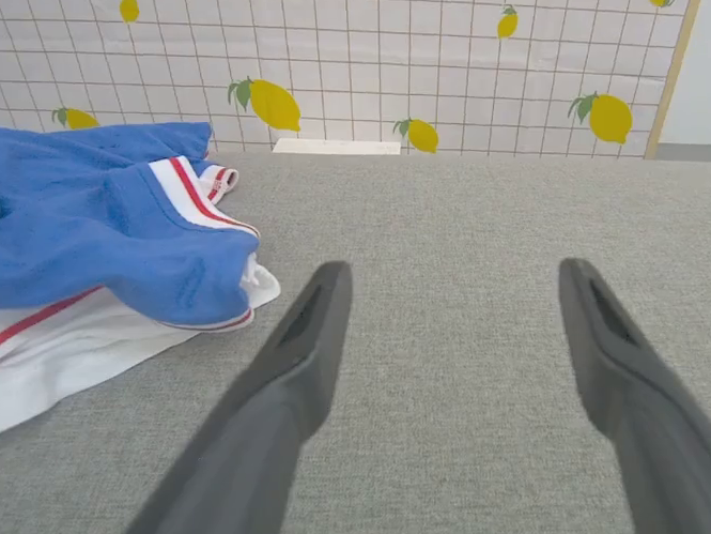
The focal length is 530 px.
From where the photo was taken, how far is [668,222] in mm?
314

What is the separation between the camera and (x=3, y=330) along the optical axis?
234 millimetres

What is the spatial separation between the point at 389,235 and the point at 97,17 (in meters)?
0.787

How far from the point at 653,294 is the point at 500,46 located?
672 mm

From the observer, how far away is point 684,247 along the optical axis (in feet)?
0.954

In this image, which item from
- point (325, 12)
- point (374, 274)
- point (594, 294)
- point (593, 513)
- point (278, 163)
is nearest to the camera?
point (594, 294)

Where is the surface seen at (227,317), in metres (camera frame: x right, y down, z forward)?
(-0.053, 0.021, 0.229)

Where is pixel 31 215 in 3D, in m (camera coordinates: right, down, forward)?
(-0.143, -0.023, 0.249)

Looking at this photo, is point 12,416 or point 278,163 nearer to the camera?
point 12,416

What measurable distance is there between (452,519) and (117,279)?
156mm

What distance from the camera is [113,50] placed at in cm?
88.8

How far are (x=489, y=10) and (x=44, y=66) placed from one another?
742mm

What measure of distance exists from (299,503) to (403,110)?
796 mm

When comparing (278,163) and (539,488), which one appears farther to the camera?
(278,163)

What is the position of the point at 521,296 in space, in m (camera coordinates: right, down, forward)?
(0.086, 0.015, 0.265)

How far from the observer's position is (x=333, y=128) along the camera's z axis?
934 millimetres

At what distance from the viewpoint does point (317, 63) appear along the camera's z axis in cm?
86.3

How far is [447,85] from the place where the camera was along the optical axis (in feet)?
2.820

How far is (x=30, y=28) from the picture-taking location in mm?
880

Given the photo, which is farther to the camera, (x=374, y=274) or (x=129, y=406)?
(x=374, y=274)

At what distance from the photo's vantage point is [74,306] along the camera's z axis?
249mm

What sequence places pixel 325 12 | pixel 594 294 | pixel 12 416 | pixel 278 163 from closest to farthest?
pixel 594 294
pixel 12 416
pixel 278 163
pixel 325 12

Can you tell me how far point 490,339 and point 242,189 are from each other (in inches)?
8.48
